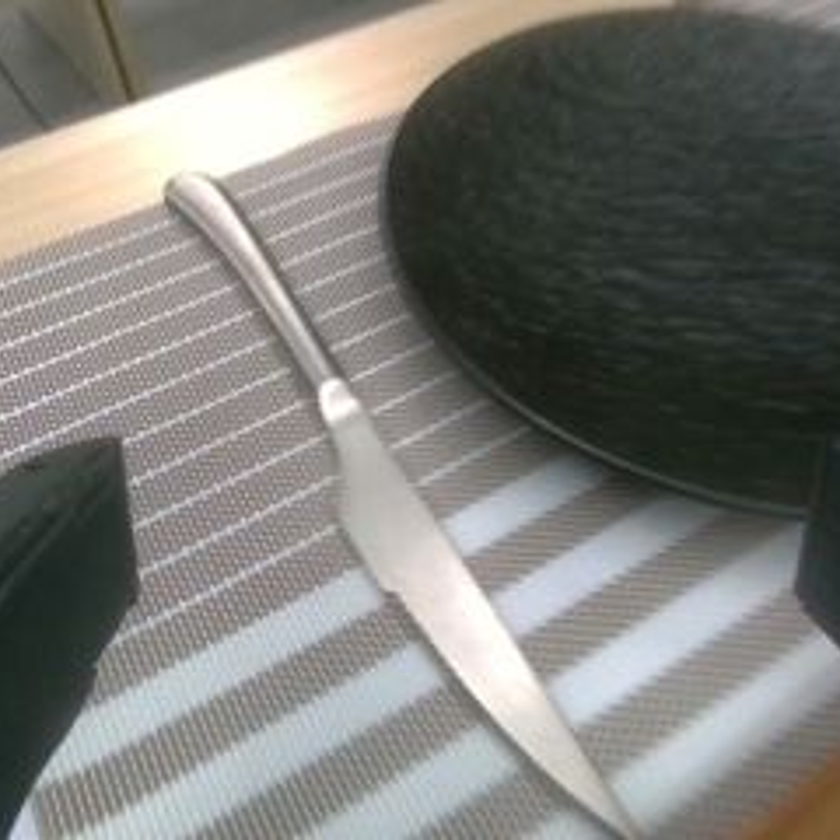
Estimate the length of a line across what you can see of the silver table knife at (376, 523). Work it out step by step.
Physical size: about 1.9 cm
Opposite edges: (352, 539), (417, 498)
Size in pixels = sqrt((417 - 352)^2 + (539 - 498)^2) = 77 px
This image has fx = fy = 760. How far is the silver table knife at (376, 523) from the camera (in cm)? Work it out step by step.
Distance from the camera = focal length * physical size / size in pixels = 760 * 1.9 / 77 = 18.8 cm
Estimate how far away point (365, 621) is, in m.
0.17
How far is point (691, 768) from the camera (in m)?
0.16
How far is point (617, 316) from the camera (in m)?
0.21
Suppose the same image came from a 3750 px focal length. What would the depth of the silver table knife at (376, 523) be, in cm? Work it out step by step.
Distance from the camera = focal length * physical size / size in pixels = 3750 * 1.9 / 77 = 92.5 cm
